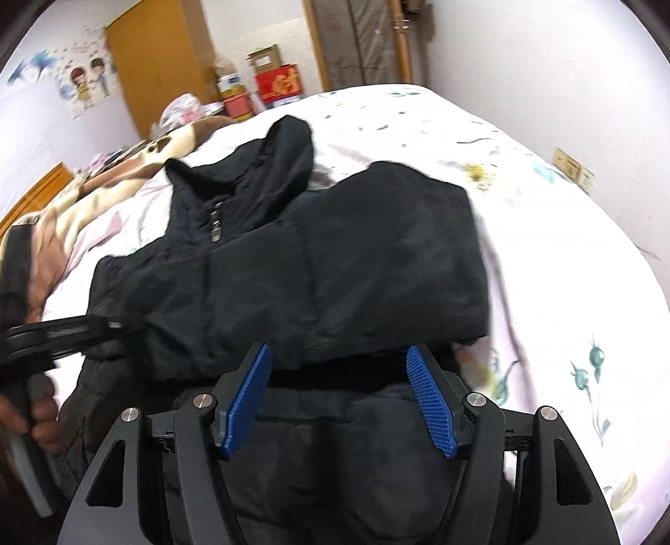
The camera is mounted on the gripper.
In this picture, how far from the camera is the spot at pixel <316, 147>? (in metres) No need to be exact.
0.51 m

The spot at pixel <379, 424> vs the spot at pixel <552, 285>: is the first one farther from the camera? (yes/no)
no

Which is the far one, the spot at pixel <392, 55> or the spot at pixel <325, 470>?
the spot at pixel <392, 55>

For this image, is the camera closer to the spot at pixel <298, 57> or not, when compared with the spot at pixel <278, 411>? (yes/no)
no

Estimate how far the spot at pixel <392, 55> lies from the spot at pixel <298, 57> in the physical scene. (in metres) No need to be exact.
1.03 m

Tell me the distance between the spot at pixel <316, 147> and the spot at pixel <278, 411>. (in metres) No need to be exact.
0.50 m

